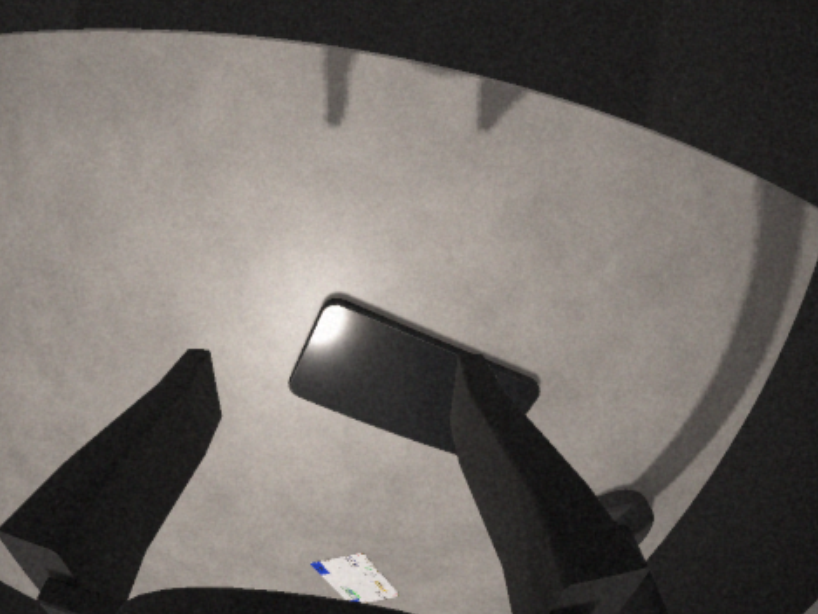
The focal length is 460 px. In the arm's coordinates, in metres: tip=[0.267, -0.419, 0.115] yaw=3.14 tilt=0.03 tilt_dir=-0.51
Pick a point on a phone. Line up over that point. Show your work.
Phone: pixel (388, 374)
Spot straight below the gripper: (360, 243)
Offset right in the image ~ 0.017 m
Offset up in the image ~ -0.079 m
Image right, in the arm's axes = (cos(yaw), sin(yaw)) = (cos(3.14), sin(3.14)) = (-1.000, 0.002)
Image up, in the arm's axes = (-sin(yaw), cos(yaw)) = (-0.002, -1.000)
Move = offset right * image right + offset up * image up = 0.017 * (-1.000, 0.002) + (-0.079) * (-0.002, -1.000) = (-0.017, 0.079) m
New position = tip + move = (0.267, -0.419) + (-0.017, 0.079) = (0.250, -0.340) m
Length of the move = sqrt((-0.017)**2 + 0.079**2) = 0.081 m
Lined up before moving (within 0.02 m)? 0.081 >= 0.02, so no
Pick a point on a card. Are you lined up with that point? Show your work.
Card: pixel (356, 578)
Spot straight below the gripper: (360, 243)
Offset right in the image ~ -0.003 m
Offset up in the image ~ -0.319 m
Image right, in the arm's axes = (cos(yaw), sin(yaw)) = (cos(3.14), sin(3.14)) = (-1.000, 0.002)
Image up, in the arm's axes = (-sin(yaw), cos(yaw)) = (-0.002, -1.000)
Move = offset right * image right + offset up * image up = -0.003 * (-1.000, 0.002) + (-0.319) * (-0.002, -1.000) = (0.004, 0.319) m
New position = tip + move = (0.267, -0.419) + (0.004, 0.319) = (0.271, -0.100) m
Length of the move = sqrt(0.004**2 + 0.319**2) = 0.319 m
Lined up (within 0.02 m)? 0.319 >= 0.02, so no
